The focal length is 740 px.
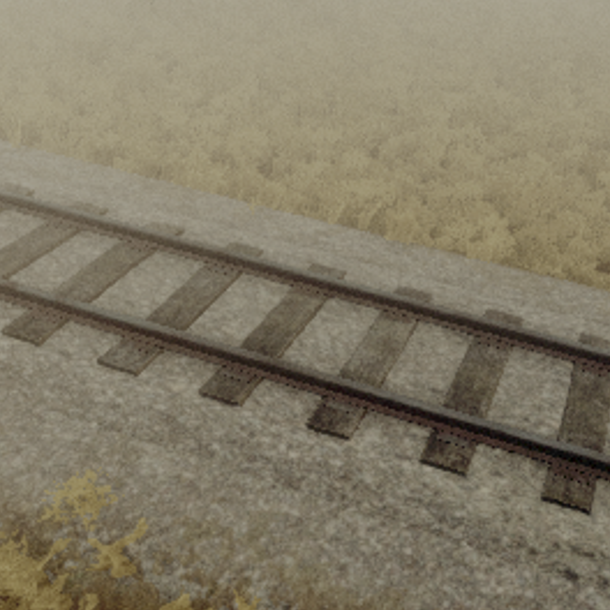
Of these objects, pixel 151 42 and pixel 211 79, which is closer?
pixel 211 79

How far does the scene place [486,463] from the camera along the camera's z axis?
20.8 ft

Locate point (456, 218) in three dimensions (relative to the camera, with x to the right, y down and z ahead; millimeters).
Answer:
(2246, -1258, 10540)

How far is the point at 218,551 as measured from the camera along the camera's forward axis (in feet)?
19.4

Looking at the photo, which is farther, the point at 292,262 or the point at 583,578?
the point at 292,262

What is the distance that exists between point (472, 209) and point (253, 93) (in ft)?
18.8

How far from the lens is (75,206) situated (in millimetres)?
9938

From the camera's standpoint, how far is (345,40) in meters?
18.2

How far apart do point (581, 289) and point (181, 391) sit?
500cm

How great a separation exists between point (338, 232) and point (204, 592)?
212 inches

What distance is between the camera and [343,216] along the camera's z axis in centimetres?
1104

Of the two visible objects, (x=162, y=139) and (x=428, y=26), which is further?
(x=428, y=26)

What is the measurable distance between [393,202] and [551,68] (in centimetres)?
784

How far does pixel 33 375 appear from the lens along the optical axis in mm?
7445

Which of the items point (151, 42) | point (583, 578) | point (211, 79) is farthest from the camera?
point (151, 42)

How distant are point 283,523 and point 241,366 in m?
1.77

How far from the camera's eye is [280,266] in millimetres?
8514

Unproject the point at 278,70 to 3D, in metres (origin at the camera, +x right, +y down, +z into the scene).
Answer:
(-0.44, -5.01, 16.24)

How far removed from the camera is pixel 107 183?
10953 millimetres

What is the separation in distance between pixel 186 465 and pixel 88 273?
3.00m

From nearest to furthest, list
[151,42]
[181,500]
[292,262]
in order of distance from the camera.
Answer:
1. [181,500]
2. [292,262]
3. [151,42]

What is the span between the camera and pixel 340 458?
645 cm

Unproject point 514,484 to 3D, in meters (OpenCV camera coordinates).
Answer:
(1.82, 1.54, 6.13)
